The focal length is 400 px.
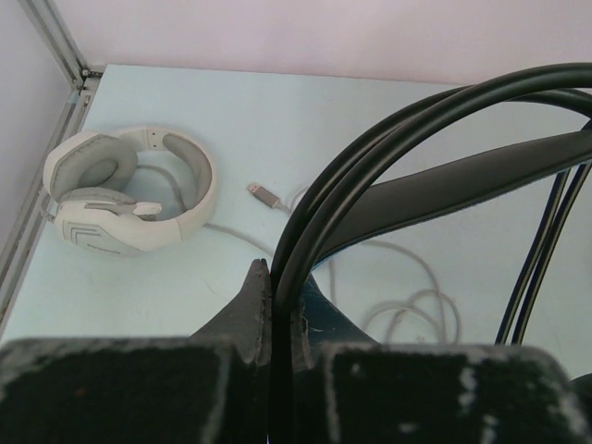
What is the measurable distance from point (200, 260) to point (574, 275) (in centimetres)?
49.3

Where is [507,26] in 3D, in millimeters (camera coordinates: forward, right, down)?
(588, 312, -289)

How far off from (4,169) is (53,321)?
24.0 centimetres

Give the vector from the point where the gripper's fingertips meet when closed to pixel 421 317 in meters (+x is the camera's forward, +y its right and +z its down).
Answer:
(0.343, 0.159, 0.100)

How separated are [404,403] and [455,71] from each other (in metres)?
0.730

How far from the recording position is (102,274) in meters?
0.502

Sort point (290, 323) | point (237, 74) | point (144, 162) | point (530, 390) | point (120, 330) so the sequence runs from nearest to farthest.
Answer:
point (530, 390), point (290, 323), point (120, 330), point (144, 162), point (237, 74)

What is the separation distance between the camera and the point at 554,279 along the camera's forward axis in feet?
1.709

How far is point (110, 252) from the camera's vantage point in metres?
0.472

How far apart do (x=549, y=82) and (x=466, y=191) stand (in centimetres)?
3.5

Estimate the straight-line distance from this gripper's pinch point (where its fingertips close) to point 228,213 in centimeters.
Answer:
41.1

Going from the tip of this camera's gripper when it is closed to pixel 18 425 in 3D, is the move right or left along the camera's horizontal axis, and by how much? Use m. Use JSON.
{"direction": "left", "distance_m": 0.017}

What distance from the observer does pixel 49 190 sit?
47.4 centimetres

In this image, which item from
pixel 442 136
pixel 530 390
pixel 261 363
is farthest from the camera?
pixel 442 136

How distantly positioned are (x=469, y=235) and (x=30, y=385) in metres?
0.577

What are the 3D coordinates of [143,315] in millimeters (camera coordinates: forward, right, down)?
(480, -186, 114)

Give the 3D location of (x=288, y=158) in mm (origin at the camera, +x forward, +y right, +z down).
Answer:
(597, -12, -95)

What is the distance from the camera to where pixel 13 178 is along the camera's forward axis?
0.569 m

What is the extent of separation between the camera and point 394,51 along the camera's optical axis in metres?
0.635

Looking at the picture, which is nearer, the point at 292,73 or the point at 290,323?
the point at 290,323

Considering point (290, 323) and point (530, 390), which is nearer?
point (530, 390)

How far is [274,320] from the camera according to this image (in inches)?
3.98

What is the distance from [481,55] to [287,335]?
67.9 cm

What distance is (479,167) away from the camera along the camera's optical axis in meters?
0.109

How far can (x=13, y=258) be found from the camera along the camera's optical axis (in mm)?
535

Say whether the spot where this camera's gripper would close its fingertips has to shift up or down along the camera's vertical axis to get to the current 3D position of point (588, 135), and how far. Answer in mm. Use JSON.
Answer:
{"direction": "up", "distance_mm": 42}
